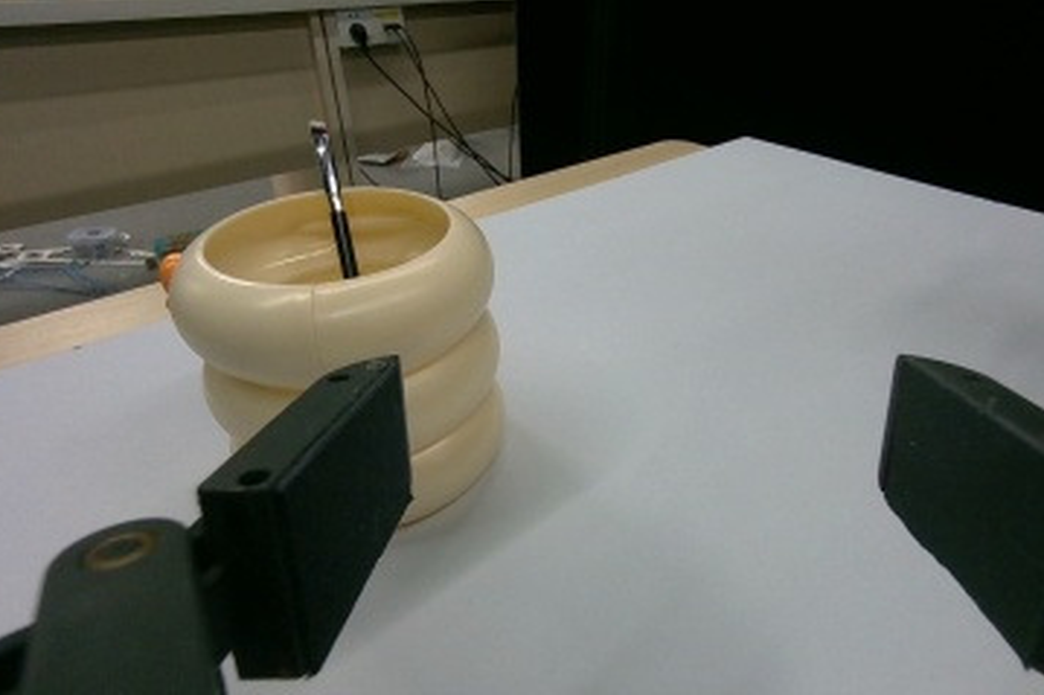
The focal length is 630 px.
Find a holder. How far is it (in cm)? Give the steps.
Pixel: (338, 338)
Endpoints: (205, 367), (498, 347)
Apparent size = √((498 − 205)² + (367 − 347)²) = 294 px
True size ≈ 9.2 cm
Depth = focal length × true size ÷ apparent size = 630 × 9.2 ÷ 294 = 19.7 cm
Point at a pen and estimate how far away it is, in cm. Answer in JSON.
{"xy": [344, 245], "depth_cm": 22.6}
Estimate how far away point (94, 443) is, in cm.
26.2
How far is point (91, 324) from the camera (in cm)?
38.1
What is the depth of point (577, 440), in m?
0.273
